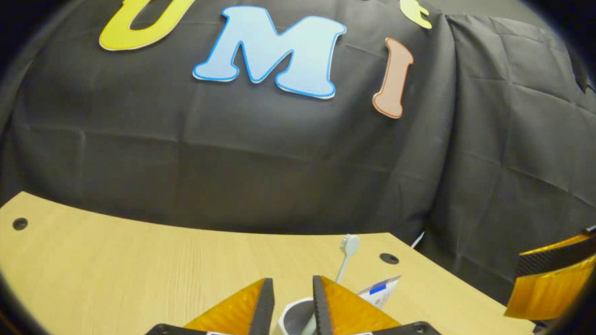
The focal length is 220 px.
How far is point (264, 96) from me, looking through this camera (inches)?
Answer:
22.1 in.
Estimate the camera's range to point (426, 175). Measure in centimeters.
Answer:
82.0 cm.
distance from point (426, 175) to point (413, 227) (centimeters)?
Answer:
28.5 cm or so.
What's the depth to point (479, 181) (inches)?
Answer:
The camera is 27.0 in from point (479, 181).
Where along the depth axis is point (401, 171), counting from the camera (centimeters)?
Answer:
I'd say 76.8 cm.
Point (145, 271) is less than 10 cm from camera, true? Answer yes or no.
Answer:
No
